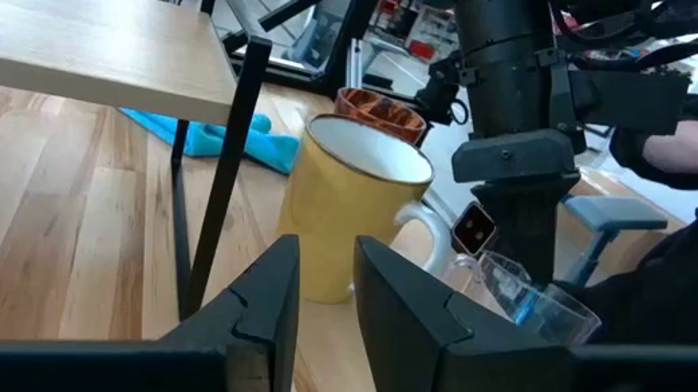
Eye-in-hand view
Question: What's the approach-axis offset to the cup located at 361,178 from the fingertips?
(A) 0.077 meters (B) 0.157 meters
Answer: B

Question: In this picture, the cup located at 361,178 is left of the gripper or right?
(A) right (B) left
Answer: A

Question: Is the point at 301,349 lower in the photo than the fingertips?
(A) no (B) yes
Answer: B

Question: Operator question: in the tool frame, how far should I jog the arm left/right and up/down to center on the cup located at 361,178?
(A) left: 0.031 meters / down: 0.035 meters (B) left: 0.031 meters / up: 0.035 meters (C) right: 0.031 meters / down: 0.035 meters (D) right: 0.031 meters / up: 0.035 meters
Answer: C

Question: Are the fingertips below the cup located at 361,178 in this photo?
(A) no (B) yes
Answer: B

